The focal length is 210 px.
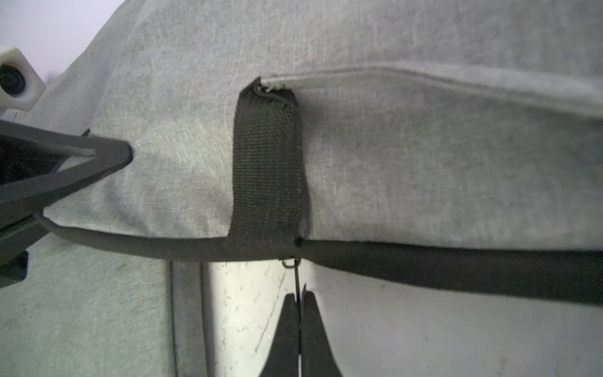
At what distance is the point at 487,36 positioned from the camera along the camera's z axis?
6.3 centimetres

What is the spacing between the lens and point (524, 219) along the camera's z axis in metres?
0.062

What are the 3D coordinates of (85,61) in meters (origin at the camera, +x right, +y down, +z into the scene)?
(-0.231, -0.127, 0.229)

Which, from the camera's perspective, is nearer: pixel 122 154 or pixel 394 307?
pixel 394 307

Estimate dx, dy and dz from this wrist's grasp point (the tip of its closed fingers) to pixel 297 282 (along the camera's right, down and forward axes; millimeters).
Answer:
(-1, -1, 22)

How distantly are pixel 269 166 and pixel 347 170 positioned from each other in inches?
1.23

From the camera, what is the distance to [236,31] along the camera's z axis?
108 mm

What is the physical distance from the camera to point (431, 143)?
2.75 inches

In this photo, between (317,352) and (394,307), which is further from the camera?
(394,307)

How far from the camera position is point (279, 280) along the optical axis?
124 mm

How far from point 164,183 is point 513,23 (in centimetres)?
15.1

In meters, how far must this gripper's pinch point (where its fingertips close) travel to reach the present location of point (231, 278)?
0.059

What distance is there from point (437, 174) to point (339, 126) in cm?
3.6

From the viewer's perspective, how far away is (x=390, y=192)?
0.076 m

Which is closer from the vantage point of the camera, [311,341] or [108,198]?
[311,341]

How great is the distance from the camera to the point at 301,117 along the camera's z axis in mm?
84

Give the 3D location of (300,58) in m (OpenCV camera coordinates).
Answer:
(0.001, -0.049, 0.088)

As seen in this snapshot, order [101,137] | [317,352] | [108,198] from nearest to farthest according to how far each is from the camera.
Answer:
[317,352] < [108,198] < [101,137]

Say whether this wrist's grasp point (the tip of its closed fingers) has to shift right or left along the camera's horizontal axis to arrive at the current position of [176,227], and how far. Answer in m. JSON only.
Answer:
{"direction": "left", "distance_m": 0.065}

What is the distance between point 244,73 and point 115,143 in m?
0.102

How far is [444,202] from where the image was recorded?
0.226 feet

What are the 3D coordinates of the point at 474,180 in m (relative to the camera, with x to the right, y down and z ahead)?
(0.054, -0.002, 0.065)

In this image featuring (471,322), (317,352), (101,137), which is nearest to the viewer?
(317,352)

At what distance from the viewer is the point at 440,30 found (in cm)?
6.8

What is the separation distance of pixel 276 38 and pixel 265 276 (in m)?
0.118

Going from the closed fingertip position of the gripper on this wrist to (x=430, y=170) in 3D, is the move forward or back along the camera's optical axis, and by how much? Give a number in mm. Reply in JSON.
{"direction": "back", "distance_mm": 25}

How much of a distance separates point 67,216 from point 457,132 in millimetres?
192
